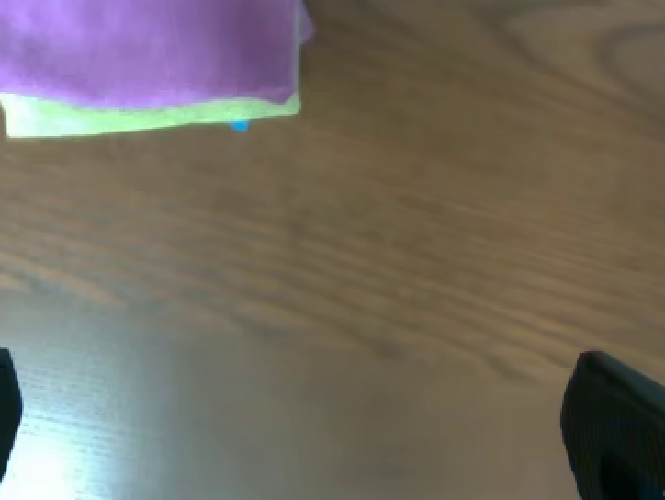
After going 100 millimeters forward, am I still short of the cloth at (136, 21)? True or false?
True
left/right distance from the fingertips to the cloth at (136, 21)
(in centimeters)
It comes to 7.5 centimeters to the left.
